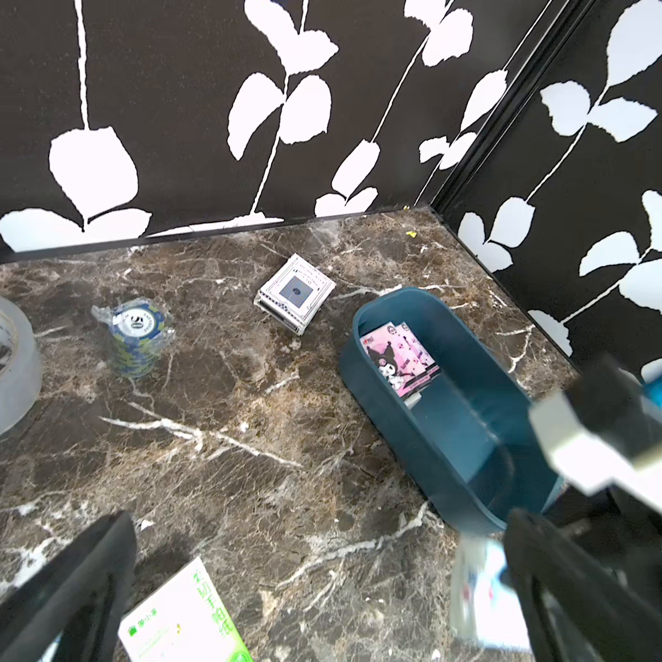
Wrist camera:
Prompt: the pink pack, width
Give it in inches.
Response: It's about 2.9 inches across.

Prompt: what is distance of the storage box to the camera
Give it in inches.
Response: Close to 12.9 inches.

Prompt: The pink pack — depth? Give it in inches.
Response: Looks like 15.1 inches.

